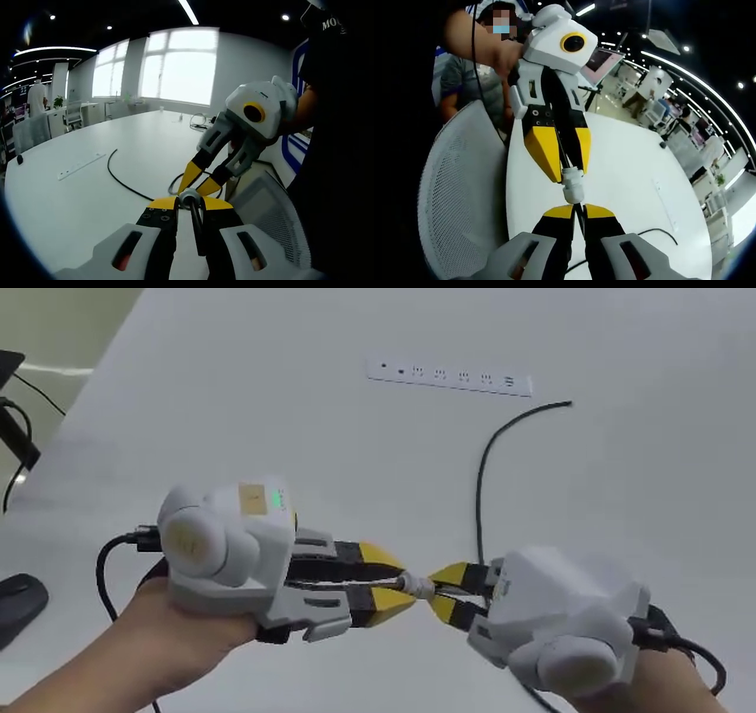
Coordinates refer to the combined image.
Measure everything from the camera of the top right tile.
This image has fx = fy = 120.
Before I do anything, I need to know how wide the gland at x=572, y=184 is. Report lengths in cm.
approximately 1.6 cm
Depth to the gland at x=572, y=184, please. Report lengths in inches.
approximately 3.9 in
